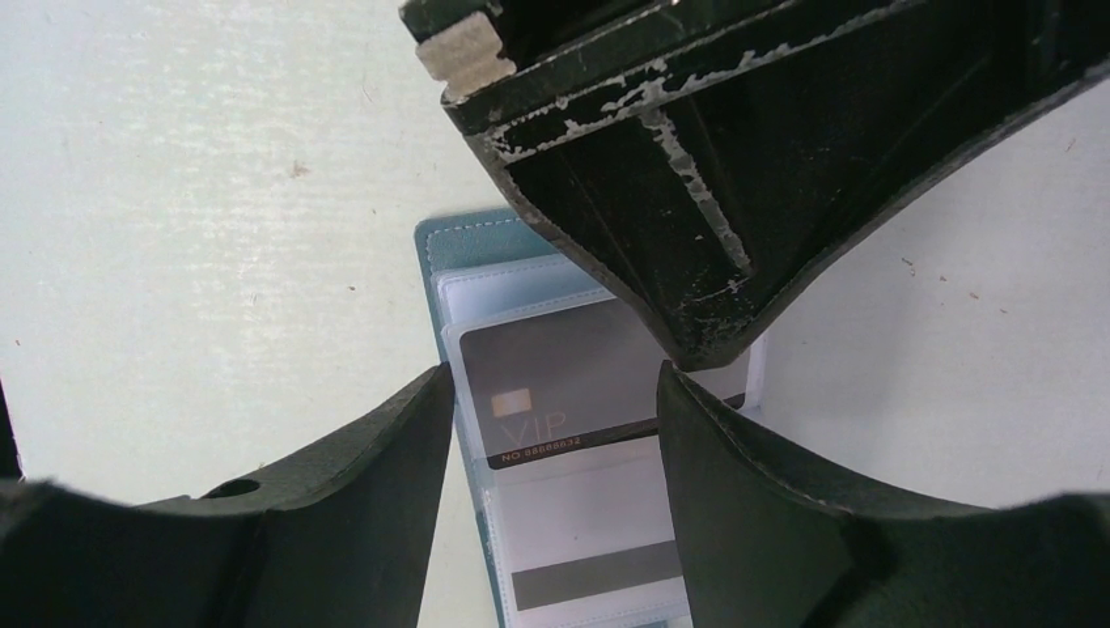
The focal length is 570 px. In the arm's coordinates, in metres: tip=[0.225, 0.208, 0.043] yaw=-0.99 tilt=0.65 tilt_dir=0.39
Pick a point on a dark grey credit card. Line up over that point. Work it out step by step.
Dark grey credit card: at (577, 373)
Spot straight below the gripper: (544, 354)
Offset right in the picture ~ 0.011 m
Offset up in the picture ~ -0.007 m
Picture right, in the arm's axes = (cos(yaw), sin(yaw)) = (cos(-0.99), sin(-0.99)) = (0.549, -0.836)
Picture up, in the arm's axes = (-sin(yaw), cos(yaw)) = (0.836, 0.549)
Move = offset right * picture right + offset up * picture up = 0.011 * (0.549, -0.836) + (-0.007) * (0.836, 0.549) = (0.000, -0.013) m
New position = tip + move = (0.225, 0.208) + (0.000, -0.013) = (0.225, 0.195) m
Length of the move = sqrt(0.000**2 + (-0.013)**2) = 0.013 m
Already lined up (within 0.02 m)? 0.013 < 0.02, so yes
